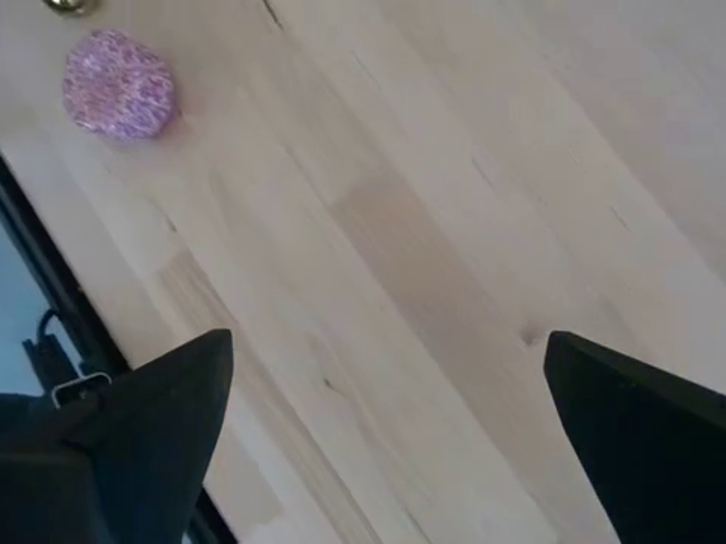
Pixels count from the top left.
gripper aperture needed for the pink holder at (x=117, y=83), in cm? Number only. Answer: 6.6
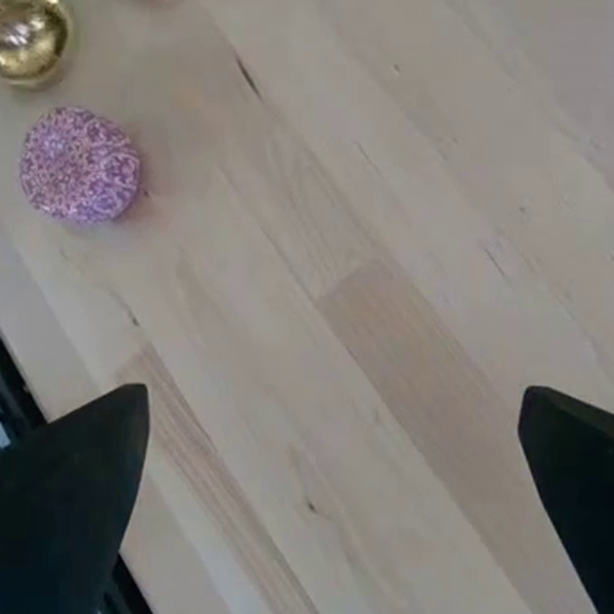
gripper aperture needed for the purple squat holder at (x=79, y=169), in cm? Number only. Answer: 6.6
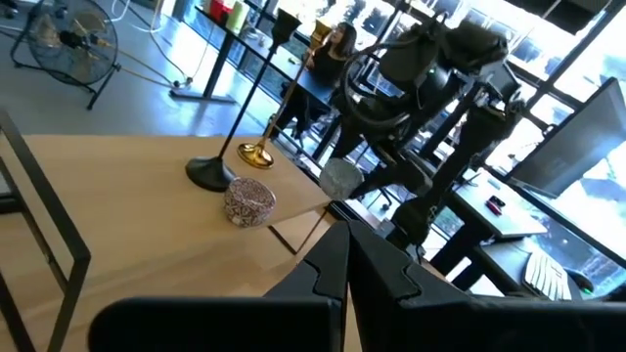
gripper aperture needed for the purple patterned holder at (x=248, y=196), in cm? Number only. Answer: 5.7
